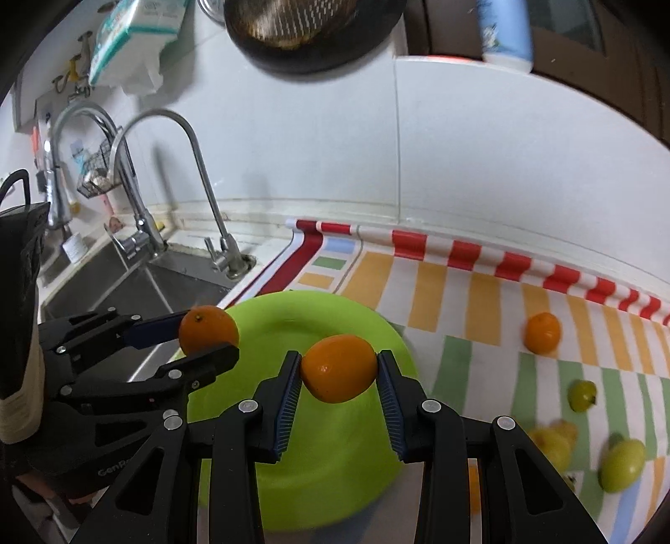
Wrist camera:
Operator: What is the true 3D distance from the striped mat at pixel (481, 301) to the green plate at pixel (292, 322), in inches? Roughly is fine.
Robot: 8 inches
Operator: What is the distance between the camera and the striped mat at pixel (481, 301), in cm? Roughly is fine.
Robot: 25 centimeters
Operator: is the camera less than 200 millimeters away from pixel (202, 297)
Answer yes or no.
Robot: no
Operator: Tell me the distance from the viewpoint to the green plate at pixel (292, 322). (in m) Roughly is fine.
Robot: 0.25 meters
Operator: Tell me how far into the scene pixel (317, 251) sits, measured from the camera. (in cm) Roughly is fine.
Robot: 36 centimeters
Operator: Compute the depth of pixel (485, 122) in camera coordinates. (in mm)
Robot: 193 millimeters
